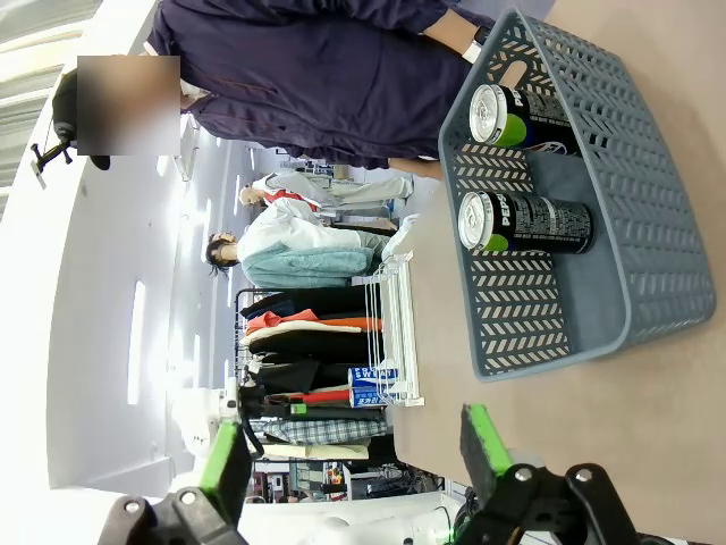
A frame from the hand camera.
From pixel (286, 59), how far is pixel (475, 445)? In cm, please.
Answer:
Somewhere around 76.5 centimetres.
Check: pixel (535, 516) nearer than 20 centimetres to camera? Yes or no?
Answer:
yes
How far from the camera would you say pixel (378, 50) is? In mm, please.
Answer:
Somewhere near 690 millimetres.
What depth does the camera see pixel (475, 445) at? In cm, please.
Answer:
The camera is 11.6 centimetres from pixel (475, 445).
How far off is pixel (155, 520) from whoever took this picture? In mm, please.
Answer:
Around 79 millimetres.
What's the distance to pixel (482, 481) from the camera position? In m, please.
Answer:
I'd say 0.107 metres.
